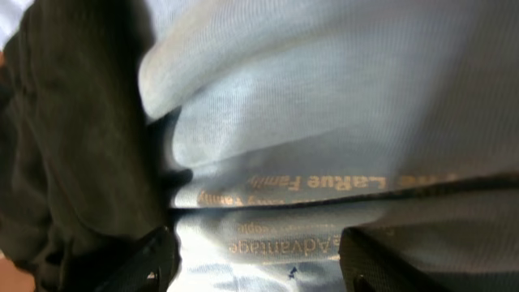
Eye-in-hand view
The off-center distance of the black cloth at (82, 203) from the gripper centerline is 7.9 centimetres to the left.
The along-axis distance from the fingertips to the black cloth at (82, 203) works out to 2.4 centimetres.
